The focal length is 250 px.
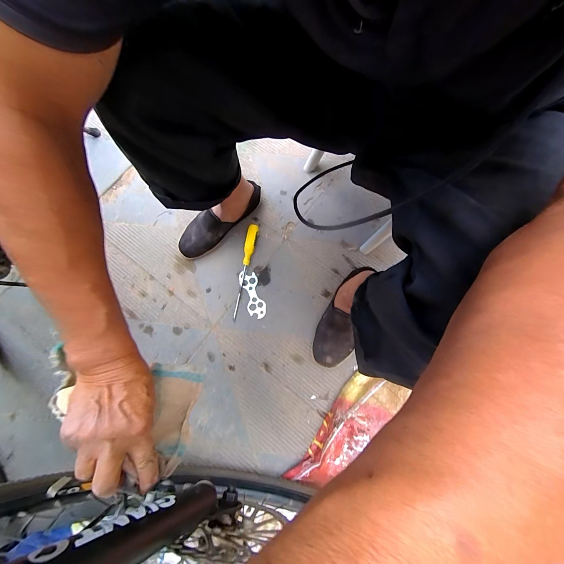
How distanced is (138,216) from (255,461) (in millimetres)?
687

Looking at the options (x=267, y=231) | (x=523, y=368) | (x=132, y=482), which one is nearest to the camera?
(x=523, y=368)

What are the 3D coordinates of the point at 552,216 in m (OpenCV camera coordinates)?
(0.146, -0.036, 0.137)

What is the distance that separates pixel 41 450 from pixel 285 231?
76.5 cm

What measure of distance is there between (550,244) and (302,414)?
1.873ft

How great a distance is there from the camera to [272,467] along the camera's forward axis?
56.2cm

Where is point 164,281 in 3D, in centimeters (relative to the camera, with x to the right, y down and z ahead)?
(-30.8, -0.3, 66.6)

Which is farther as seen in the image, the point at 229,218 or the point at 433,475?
the point at 229,218

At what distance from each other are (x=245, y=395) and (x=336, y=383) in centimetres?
21.4

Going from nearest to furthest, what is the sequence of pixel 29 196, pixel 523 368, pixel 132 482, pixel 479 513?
1. pixel 479 513
2. pixel 523 368
3. pixel 29 196
4. pixel 132 482

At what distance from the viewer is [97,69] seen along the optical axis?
0.183m

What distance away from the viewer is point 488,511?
6.4 cm

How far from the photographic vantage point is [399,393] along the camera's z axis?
1.714ft

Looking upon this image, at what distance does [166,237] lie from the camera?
0.691 m

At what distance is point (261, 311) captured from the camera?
24.89 inches

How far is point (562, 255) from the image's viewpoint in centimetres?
11.1

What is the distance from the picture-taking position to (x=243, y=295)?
2.106 feet

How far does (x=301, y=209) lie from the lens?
691mm

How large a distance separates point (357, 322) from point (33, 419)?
751 mm

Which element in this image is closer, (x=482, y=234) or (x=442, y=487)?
(x=442, y=487)

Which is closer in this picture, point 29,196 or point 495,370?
point 495,370

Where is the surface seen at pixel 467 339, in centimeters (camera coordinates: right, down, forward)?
(7.8, 2.4, 10.6)

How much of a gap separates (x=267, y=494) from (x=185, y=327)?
1.291 ft
